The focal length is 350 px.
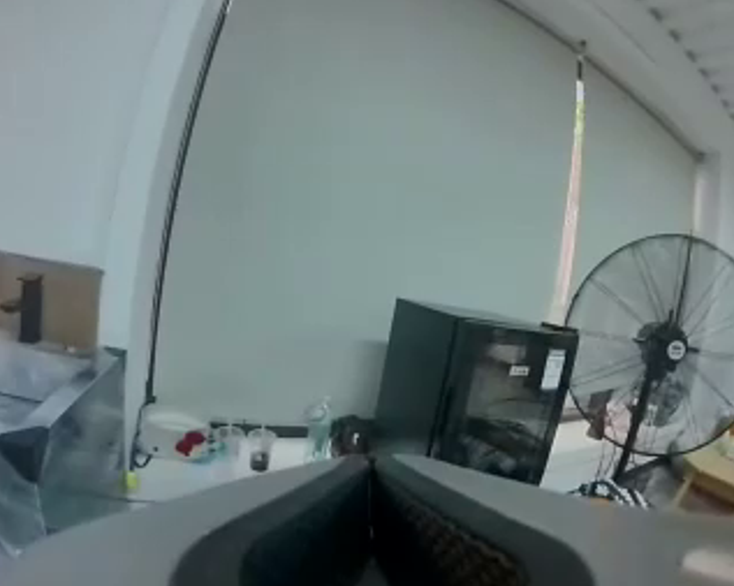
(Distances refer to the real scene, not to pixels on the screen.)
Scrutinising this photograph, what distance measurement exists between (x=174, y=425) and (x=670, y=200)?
334.7 centimetres

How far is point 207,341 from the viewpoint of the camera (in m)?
1.167

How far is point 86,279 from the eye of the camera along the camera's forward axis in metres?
0.803

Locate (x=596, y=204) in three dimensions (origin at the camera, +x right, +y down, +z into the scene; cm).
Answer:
(132.2, -50.4, 176.7)

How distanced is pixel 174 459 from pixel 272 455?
0.347 m

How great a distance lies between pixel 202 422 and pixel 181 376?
0.201 m

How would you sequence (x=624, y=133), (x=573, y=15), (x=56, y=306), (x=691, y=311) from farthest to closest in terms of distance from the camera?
(x=624, y=133)
(x=573, y=15)
(x=691, y=311)
(x=56, y=306)

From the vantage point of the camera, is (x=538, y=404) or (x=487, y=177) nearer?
(x=538, y=404)

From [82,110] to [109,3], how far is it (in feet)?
1.189

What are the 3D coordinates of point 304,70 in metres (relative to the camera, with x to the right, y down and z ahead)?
(-0.233, -0.824, 1.152)

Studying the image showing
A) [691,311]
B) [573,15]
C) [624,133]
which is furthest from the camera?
[624,133]

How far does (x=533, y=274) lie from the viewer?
163.7 cm

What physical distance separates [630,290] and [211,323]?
5.166 feet

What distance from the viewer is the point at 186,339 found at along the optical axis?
114.1 centimetres

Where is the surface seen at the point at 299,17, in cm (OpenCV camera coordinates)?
(-26.0, -105.5, 111.5)

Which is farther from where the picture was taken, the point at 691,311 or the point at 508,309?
the point at 508,309

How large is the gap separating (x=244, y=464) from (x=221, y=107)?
1248 mm

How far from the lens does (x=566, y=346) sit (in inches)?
33.94

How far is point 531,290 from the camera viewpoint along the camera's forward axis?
164.2cm

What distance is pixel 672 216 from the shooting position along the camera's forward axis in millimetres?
2161

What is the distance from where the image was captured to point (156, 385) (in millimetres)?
1119

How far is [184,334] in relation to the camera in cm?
113.6
